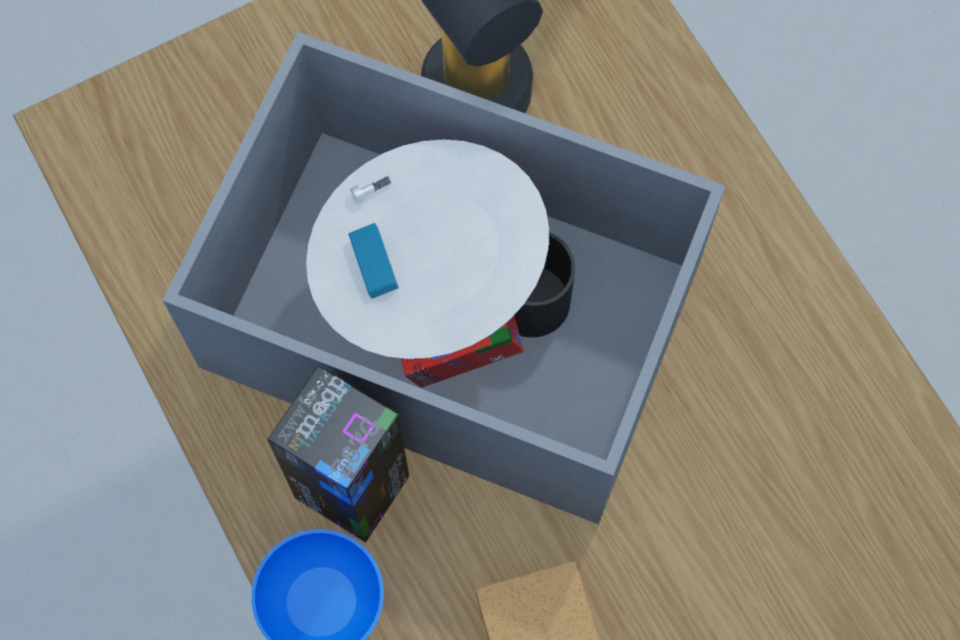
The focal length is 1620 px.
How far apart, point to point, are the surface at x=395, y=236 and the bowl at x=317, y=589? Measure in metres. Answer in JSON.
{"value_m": 0.31}
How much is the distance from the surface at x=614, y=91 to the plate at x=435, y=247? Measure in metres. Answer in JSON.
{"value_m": 0.30}
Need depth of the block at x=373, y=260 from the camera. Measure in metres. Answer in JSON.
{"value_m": 1.33}
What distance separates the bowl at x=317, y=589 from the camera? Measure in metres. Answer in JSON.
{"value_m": 1.37}
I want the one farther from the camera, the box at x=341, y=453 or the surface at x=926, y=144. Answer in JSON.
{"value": "surface at x=926, y=144"}
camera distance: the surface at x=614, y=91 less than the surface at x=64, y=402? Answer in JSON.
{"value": true}
